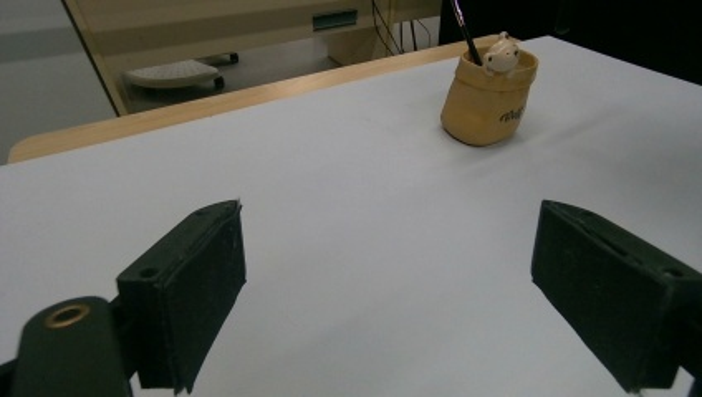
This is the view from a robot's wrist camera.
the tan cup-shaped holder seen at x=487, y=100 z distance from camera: 33.5 cm
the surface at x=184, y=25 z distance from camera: 127.7 cm
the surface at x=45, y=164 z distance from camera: 33.7 cm
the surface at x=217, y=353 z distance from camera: 20.4 cm
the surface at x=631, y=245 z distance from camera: 7.2 cm
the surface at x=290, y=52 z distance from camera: 222.4 cm
